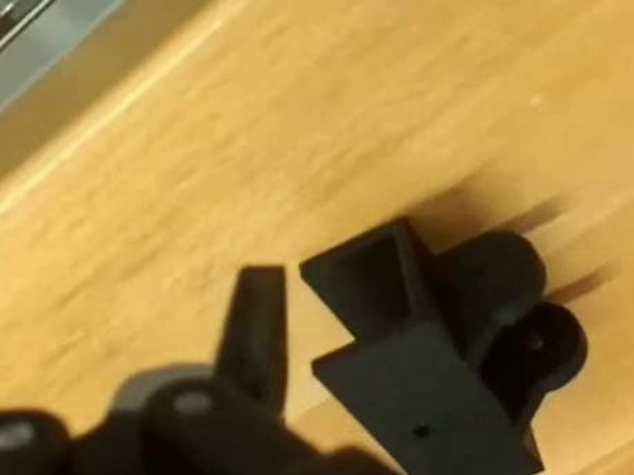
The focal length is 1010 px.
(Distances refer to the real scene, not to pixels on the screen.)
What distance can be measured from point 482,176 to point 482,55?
0.036 meters

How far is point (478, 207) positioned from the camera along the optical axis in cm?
25.3

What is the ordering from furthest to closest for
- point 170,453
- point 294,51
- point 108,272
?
point 108,272 > point 294,51 > point 170,453

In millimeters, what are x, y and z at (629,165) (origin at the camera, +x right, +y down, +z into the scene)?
(78, -18, 248)

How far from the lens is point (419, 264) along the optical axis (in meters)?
0.237

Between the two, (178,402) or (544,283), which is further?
(544,283)

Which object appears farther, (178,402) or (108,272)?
(108,272)

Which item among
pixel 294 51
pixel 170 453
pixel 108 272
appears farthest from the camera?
pixel 108 272

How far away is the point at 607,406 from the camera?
322 millimetres

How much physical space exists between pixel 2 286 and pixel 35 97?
0.047m

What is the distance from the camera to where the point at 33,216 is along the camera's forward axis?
23.8cm

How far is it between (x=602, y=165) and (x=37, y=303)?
0.474ft

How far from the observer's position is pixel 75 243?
0.805 feet

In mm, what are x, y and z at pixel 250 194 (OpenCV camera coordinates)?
(-15, -10, 240)

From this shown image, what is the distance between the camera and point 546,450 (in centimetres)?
33.6

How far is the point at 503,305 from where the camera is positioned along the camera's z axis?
246 mm

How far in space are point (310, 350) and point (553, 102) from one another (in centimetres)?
9.8

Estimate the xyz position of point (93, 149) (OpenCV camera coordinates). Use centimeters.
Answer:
(-4.9, -2.0, 22.6)

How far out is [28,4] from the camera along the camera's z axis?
294 mm

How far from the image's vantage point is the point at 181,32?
0.692 ft

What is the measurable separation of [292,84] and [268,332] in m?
0.094

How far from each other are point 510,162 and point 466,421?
6.2 centimetres
